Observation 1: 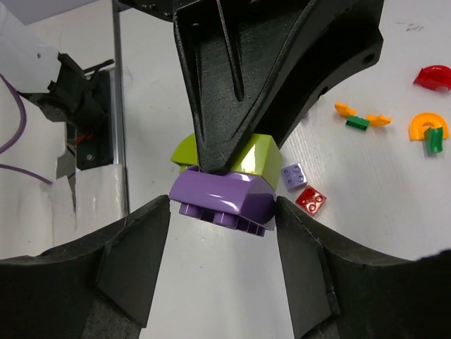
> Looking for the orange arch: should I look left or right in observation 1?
right
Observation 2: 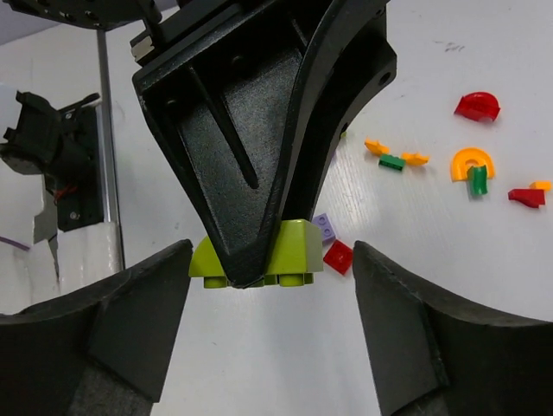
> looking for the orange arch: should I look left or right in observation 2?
right
